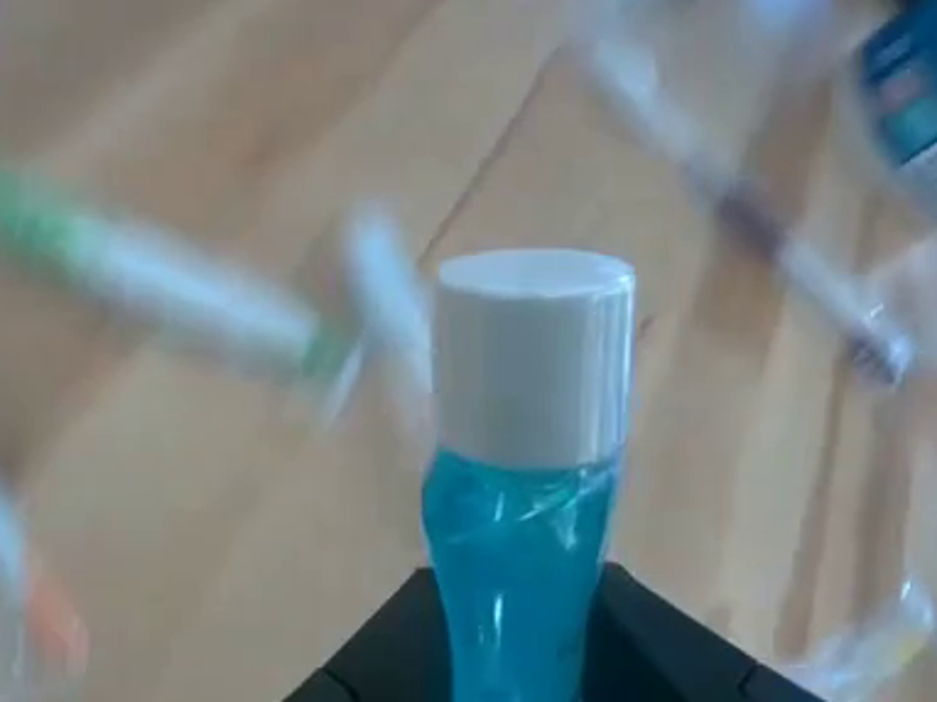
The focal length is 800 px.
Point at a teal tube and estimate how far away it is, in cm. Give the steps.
Location: (518, 644)
Endpoints: (430, 560), (599, 572)
Span in the image = √((599 - 430)² + (572 - 560)²) = 169 px
Physical span ≈ 2.0 cm
Distance = focal length · physical span / span in the image = 800 · 2.0 / 169 = 9.5 cm
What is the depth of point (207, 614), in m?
0.17
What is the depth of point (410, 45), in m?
0.26
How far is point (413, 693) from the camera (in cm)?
6.9
